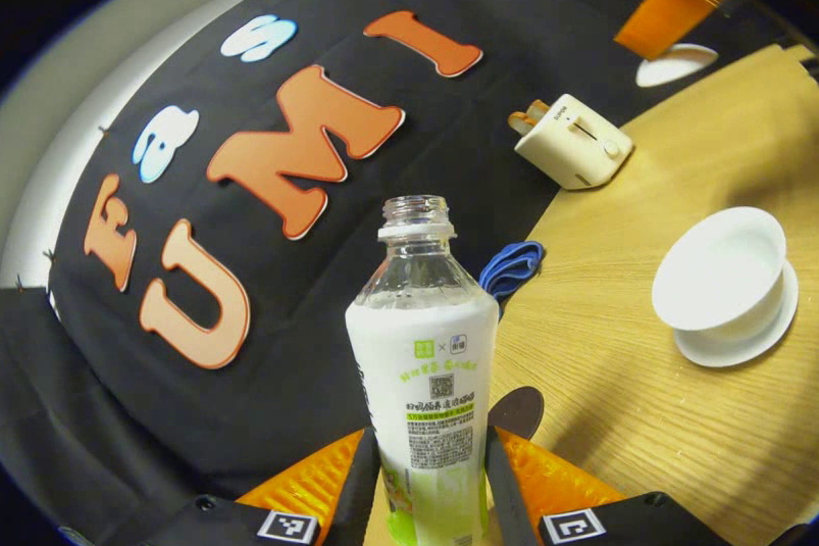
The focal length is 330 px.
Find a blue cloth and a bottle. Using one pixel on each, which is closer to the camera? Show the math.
Blue cloth: pixel (512, 267), depth ≈ 51.2 cm
Bottle: pixel (421, 313), depth ≈ 9.9 cm
Comparison: 9.9 < 51.2
Closer to the camera: bottle
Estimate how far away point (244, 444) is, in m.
0.615
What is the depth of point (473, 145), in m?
0.581
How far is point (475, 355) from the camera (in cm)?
10.8
